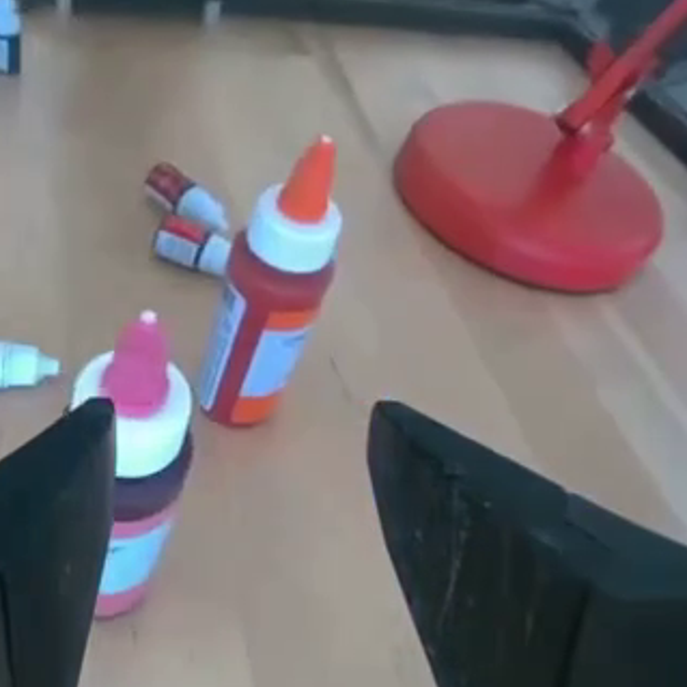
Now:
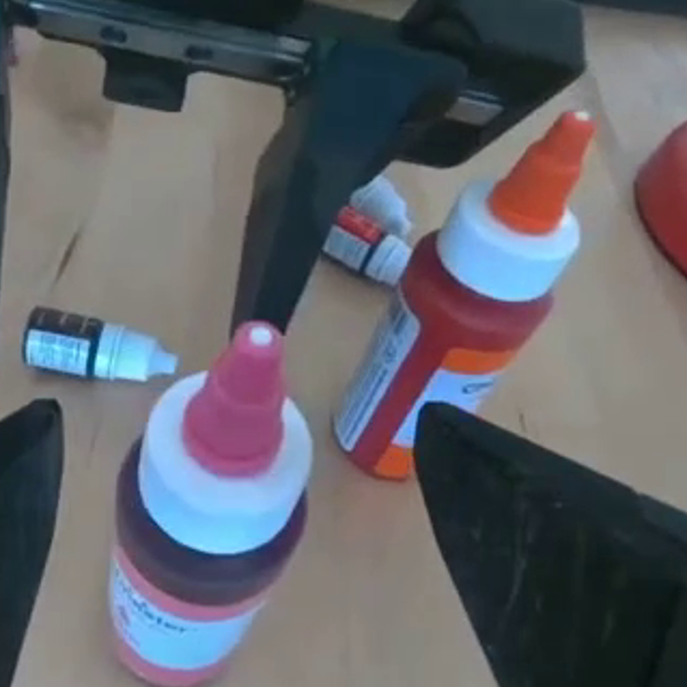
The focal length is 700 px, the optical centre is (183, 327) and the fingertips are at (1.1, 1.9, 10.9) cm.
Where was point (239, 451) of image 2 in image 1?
[142, 399]
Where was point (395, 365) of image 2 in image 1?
[232, 333]
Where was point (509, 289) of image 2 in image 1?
[303, 264]
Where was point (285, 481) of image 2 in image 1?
[174, 419]
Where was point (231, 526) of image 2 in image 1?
[141, 455]
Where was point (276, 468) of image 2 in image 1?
[167, 409]
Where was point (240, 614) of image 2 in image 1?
[153, 529]
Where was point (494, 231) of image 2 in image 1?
[283, 224]
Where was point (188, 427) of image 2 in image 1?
[106, 388]
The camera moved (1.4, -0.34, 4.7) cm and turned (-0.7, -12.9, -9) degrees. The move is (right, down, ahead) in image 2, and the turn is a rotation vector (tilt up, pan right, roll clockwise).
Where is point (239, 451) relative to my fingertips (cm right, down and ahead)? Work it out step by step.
In image 1: (142, 399)
Lens distortion: small
Without the rotation = (142, 399) rotated by (0.7, 12.9, 9) degrees = (290, 396)
Disparity in y = 396 - 451 = -55 px
Pixels from centre = 396 - 327 = 69 px
Depth = (focal length × move down - pixels from centre × move ahead) / disparity = (700 × (-0.34) - 69 × 4.7) / (-55) = (-238 - 324.3) / (-55) = -562.3 / (-55) = 10.2 cm
Right of the camera = (x - centre x) × depth / focal length = (239 - 183) × 10.2 / 700 = 0.8 cm
Down from the camera = (y - centre y) × depth / focal length = (451 - 327) × 10.2 / 700 = 1.8 cm
From the fingertips = (right, down, depth) - fingertips = (0.8, 1.8, 10.2) - (1.1, 1.9, 10.9) = (-0.3, -0.1, -0.7) cm
Between the fingers? yes
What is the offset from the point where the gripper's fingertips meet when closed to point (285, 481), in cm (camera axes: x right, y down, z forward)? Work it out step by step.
In image 1: (174, 419)
Lens distortion: small
Without the rotation = (174, 419) rotated by (0.7, 12.9, 9) degrees = (319, 422)
Disparity in y = 422 - 481 = -59 px
Pixels from centre = 422 - 327 = 95 px
Depth = (focal length × move down - pixels from centre × move ahead) / disparity = (700 × (-0.34) - 95 × 4.7) / (-59) = (-238 - 446.5) / (-59) = -684.5 / (-59) = 11.6 cm
Right of the camera = (x - centre x) × depth / focal length = (285 - 183) × 11.6 / 700 = 1.7 cm
Down from the camera = (y - centre y) × depth / focal length = (481 - 327) × 11.6 / 700 = 2.6 cm
From the fingertips = (right, down, depth) - fingertips = (1.7, 2.6, 11.6) - (1.1, 1.9, 10.9) = (0.6, 0.7, 0.7) cm
Between the fingers? yes
